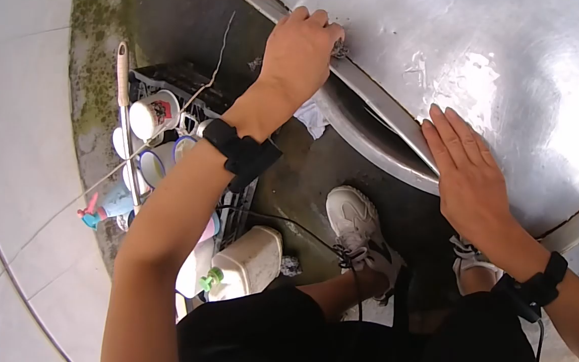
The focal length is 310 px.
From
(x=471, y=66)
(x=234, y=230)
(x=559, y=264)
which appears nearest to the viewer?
(x=559, y=264)

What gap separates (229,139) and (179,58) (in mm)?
577

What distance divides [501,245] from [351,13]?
34.5cm

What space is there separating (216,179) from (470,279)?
0.369m

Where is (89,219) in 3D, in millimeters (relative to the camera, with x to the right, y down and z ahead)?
(-466, 80, 599)

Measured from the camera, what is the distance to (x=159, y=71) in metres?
0.621

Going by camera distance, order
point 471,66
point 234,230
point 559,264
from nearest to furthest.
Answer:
point 559,264 → point 471,66 → point 234,230

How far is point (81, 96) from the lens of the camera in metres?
0.600

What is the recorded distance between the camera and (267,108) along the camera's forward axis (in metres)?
0.290

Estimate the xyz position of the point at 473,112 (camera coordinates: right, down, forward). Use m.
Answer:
(0.217, -0.087, 0.320)

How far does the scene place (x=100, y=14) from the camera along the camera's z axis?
55.4 cm

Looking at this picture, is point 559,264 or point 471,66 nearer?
point 559,264

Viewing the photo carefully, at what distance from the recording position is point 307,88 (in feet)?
0.986

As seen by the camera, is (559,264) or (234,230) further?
(234,230)

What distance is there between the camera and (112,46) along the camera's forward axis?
2.064 feet

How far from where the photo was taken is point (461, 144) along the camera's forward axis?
12.36 inches

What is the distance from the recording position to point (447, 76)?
1.069ft

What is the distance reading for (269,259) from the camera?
0.708 metres

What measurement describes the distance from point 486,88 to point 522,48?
0.231 feet

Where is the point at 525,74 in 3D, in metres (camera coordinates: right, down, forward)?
(0.262, -0.129, 0.264)

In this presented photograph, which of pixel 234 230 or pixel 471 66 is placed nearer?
pixel 471 66

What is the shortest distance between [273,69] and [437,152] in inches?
8.12

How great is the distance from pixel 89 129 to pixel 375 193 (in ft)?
2.288
